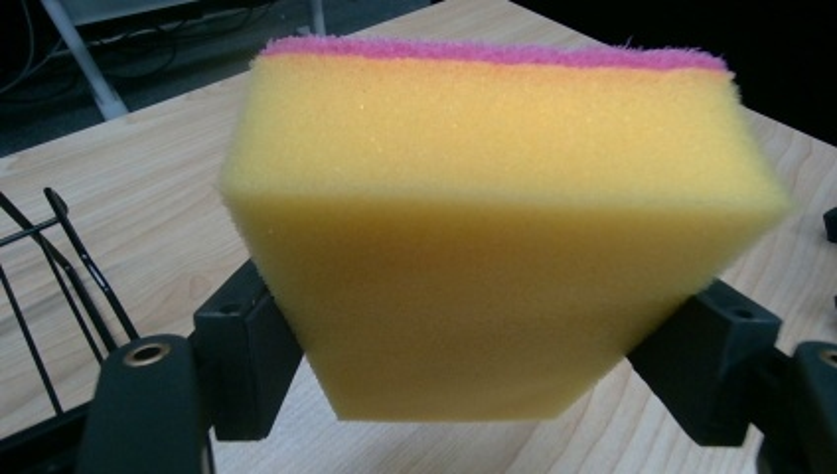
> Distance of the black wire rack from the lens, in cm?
Somewhere near 22.0 centimeters.
